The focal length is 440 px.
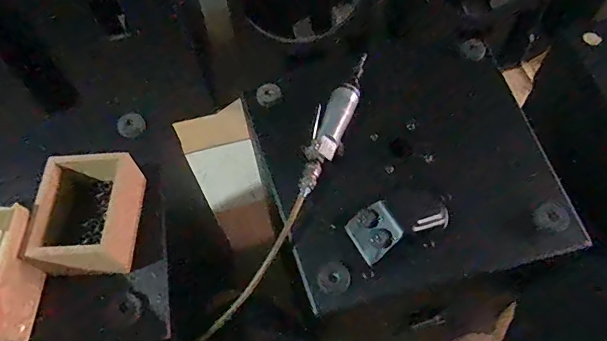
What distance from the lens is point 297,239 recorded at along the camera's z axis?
0.565m

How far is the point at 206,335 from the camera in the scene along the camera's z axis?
1.845 feet

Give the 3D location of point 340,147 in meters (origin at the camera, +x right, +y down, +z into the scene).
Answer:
(0.053, -0.032, 0.622)

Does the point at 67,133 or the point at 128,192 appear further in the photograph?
the point at 67,133

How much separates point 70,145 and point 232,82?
0.525 metres

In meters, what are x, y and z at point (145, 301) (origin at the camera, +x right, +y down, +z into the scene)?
(-0.198, 0.164, 0.549)

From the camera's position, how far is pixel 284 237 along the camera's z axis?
570 millimetres

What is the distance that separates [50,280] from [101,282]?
6.9cm

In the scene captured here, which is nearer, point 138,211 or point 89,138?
point 138,211

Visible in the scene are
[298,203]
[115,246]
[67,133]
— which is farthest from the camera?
[67,133]

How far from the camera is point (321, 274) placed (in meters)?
0.540

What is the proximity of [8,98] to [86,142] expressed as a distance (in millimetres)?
217

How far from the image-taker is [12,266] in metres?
0.493

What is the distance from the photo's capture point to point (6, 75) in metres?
1.136

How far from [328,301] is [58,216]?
1.266 feet

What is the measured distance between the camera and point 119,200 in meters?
0.559

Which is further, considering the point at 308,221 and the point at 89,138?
the point at 89,138

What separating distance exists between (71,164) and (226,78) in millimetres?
895

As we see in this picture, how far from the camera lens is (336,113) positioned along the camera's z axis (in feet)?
2.068

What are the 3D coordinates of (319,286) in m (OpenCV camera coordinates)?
(0.019, 0.142, 0.534)

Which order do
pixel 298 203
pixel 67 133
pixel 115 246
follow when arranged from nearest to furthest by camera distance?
pixel 115 246 < pixel 298 203 < pixel 67 133

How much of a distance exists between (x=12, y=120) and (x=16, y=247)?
0.856 metres

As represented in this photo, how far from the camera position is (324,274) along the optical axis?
0.539 m
